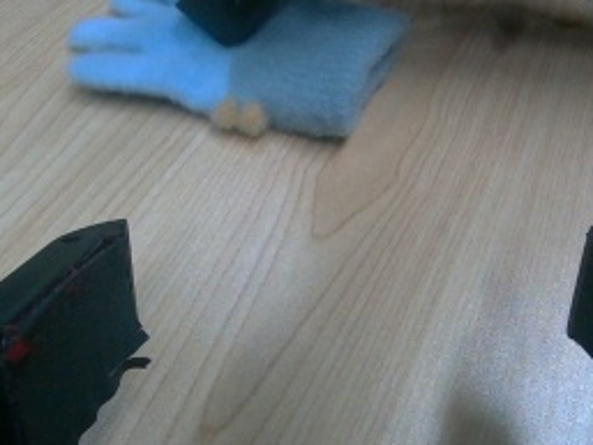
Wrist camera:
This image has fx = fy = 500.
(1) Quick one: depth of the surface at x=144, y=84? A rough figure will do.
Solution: 18 cm
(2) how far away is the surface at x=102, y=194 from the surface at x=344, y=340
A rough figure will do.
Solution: 9 cm
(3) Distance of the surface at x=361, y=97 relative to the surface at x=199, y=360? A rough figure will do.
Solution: 9 cm
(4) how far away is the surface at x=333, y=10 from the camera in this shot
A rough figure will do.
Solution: 18 cm
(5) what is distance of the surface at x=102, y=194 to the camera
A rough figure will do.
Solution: 16 cm
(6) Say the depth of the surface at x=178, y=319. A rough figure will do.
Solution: 13 cm
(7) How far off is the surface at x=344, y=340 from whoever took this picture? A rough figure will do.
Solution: 12 cm
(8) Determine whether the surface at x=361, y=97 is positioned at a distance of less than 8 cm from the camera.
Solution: nope
